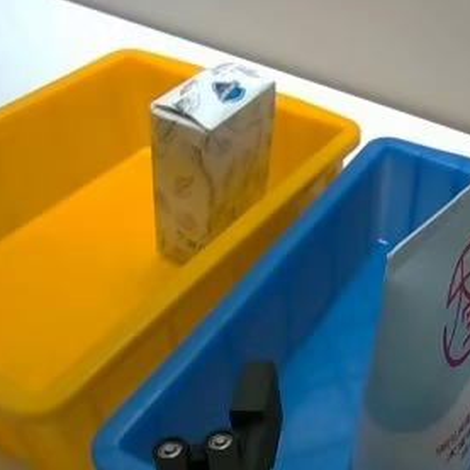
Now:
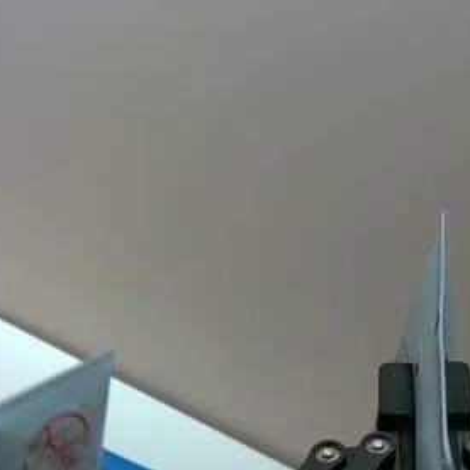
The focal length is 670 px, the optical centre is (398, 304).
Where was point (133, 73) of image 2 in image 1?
out of view
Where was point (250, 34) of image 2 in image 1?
out of view
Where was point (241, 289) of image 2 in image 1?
out of view
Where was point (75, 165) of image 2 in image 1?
out of view
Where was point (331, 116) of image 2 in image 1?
out of view
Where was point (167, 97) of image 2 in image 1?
out of view
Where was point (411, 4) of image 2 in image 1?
out of view
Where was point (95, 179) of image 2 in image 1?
out of view
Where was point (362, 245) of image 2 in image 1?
out of view
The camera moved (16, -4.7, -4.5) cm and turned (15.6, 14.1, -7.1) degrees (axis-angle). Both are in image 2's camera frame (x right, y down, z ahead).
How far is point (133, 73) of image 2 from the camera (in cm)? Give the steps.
Same point in image 1: out of view, so can't triangulate
Estimated depth ≈ 43.4 cm
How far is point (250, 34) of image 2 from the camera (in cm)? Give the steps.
Same point in image 1: out of view, so can't triangulate
Estimated depth ≈ 39.8 cm
